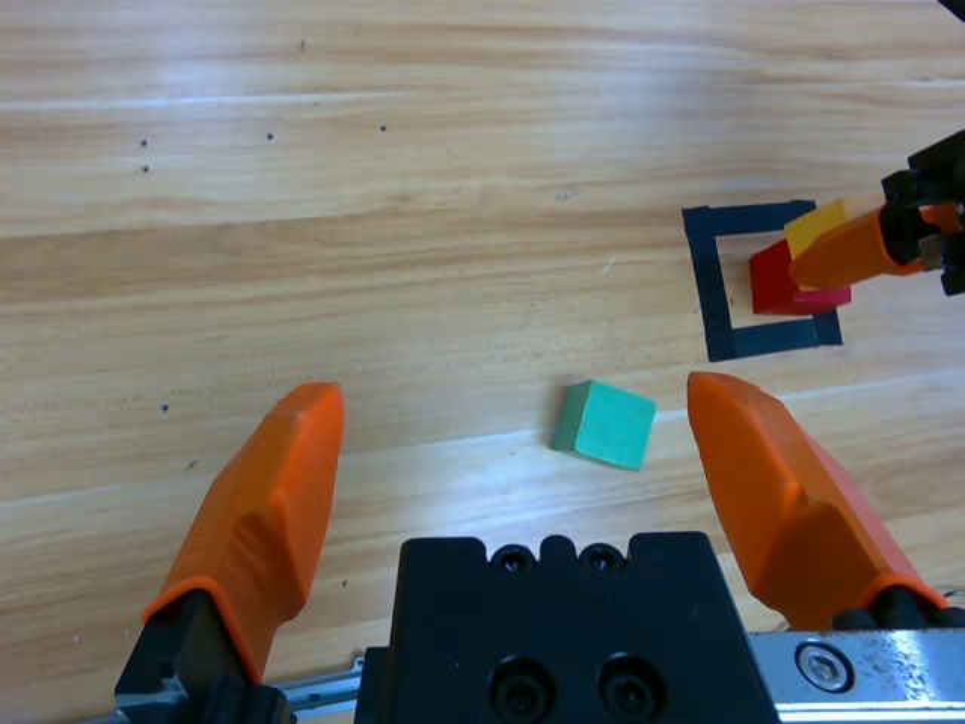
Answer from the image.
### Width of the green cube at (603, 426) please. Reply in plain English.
A gripper closing on the green cube at (603, 426) needs an opening of about 42 mm.

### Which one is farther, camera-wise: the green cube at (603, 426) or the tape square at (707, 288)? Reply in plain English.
As for the green cube at (603, 426) and the tape square at (707, 288), the farther away is the tape square.

